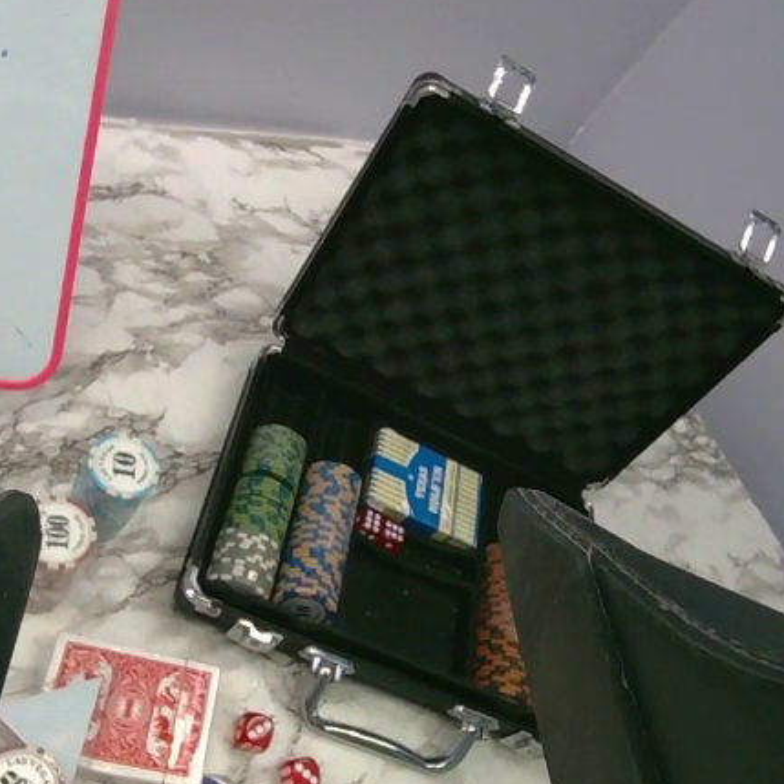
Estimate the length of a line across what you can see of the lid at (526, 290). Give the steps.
True span: about 21.1 cm
Endpoints: (424, 414), (614, 185)
Span in the image = sqrt((614 - 424)^2 + (414 - 185)^2) = 298 px
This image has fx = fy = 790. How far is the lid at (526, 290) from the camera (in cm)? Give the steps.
Depth = focal length * true span / span in the image = 790 * 21.1 / 298 = 55.9 cm
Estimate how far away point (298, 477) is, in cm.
51.7
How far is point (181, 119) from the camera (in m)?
0.723
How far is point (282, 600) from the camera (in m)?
0.473
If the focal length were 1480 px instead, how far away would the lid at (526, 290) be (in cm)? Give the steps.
Depth = focal length * true span / span in the image = 1480 * 21.1 / 298 = 104.8 cm
